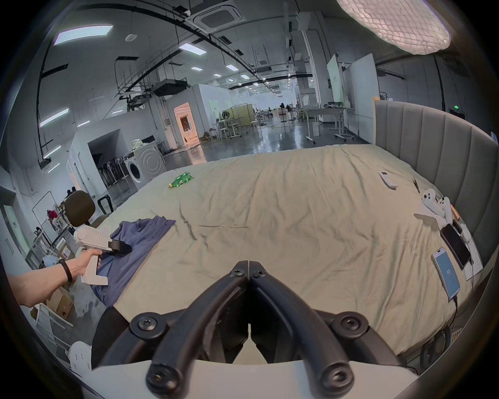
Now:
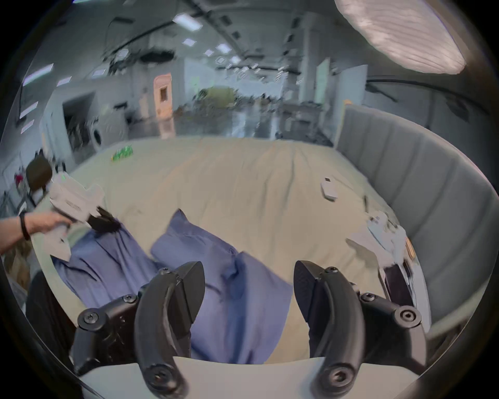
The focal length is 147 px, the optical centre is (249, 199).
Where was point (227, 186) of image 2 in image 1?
[316, 192]
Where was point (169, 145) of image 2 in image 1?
[227, 166]
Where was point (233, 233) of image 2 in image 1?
[344, 226]
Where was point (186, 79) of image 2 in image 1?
[205, 105]
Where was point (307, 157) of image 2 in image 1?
[359, 157]
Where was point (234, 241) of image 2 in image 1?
[348, 231]
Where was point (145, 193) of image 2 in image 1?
[240, 209]
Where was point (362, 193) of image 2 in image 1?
[411, 178]
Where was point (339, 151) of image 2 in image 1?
[379, 146]
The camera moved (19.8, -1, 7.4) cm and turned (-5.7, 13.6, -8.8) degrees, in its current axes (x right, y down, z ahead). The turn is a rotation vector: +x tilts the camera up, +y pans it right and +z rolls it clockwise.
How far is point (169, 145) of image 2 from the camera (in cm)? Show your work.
Match in image 1: (227, 166)
Lens distortion: too large to triangulate
Depth ≈ 80.9 cm
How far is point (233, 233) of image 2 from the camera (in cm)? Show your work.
Match in image 1: (344, 226)
Lens distortion: too large to triangulate
Depth ≈ 33.4 cm
